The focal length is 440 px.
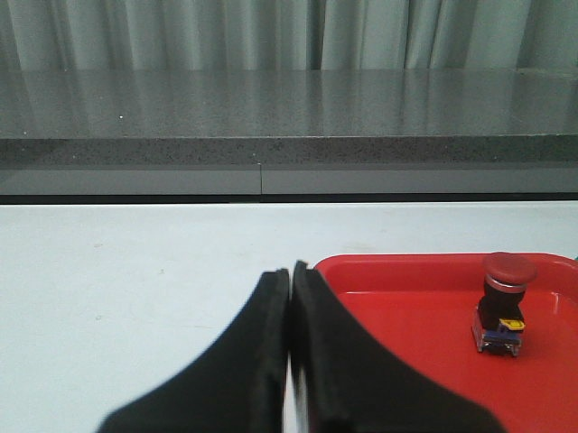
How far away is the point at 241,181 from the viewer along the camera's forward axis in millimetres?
631

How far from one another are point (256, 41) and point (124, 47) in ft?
1.139

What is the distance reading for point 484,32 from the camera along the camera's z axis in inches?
47.69

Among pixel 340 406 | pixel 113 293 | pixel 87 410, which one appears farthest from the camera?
pixel 113 293

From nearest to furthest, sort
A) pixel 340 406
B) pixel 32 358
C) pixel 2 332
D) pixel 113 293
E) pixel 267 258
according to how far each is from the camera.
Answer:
pixel 340 406 → pixel 32 358 → pixel 2 332 → pixel 113 293 → pixel 267 258

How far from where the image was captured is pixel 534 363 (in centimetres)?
34.7

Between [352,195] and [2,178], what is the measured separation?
495 millimetres

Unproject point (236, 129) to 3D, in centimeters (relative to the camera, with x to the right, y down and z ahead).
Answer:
(-7.6, -9.6, 63.1)

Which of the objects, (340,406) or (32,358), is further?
(32,358)

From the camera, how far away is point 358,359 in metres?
0.073

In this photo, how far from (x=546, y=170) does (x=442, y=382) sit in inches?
16.12

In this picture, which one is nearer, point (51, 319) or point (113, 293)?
point (51, 319)

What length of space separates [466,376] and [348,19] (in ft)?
3.385

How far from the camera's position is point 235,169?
617 millimetres

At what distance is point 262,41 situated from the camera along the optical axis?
3.912ft

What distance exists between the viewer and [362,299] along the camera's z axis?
1.388 ft

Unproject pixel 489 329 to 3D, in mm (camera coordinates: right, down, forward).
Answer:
(155, 104, 347)

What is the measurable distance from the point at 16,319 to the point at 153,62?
90.7cm

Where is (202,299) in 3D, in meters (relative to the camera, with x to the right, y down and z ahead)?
(-0.085, 0.100, 0.432)

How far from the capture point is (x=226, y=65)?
1232 mm

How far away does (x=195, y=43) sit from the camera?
1.153 m

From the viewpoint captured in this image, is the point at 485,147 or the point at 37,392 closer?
the point at 37,392

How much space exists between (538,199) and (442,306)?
32.1cm
